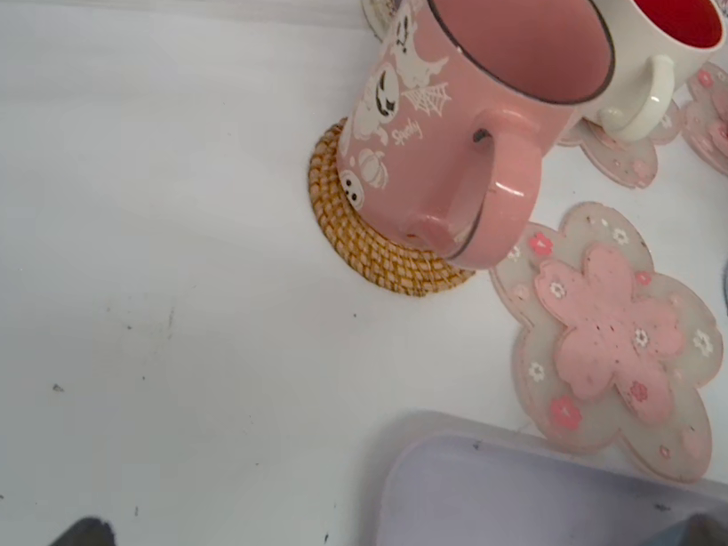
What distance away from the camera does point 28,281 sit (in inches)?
9.80

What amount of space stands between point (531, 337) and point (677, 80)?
0.610 ft

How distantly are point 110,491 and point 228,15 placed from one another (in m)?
0.239

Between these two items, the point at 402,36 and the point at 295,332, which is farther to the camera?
the point at 295,332

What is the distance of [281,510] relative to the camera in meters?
0.246

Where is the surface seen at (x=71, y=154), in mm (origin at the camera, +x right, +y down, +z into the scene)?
(-131, -51, 275)

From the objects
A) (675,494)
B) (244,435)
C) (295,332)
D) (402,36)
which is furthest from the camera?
(675,494)

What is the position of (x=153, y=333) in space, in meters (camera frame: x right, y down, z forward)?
(-0.086, 0.022, 0.256)

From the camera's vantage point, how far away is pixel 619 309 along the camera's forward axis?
0.343 metres

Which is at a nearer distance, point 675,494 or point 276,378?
point 276,378

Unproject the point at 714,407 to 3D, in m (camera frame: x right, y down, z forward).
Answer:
(0.201, 0.071, 0.339)

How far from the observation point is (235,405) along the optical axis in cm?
25.5

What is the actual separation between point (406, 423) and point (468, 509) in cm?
4.2

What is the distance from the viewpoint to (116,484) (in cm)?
23.2

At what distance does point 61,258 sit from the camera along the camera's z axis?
0.256 metres

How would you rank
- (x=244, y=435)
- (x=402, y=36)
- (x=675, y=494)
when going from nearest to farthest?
(x=402, y=36) < (x=244, y=435) < (x=675, y=494)

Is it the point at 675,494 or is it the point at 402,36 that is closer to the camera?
the point at 402,36

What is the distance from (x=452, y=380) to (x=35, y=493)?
17.3 cm

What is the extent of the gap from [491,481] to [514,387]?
47mm

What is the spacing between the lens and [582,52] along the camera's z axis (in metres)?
0.242

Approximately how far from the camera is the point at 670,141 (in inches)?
16.96

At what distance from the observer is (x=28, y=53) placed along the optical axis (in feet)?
0.946

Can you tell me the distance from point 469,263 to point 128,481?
14.6cm
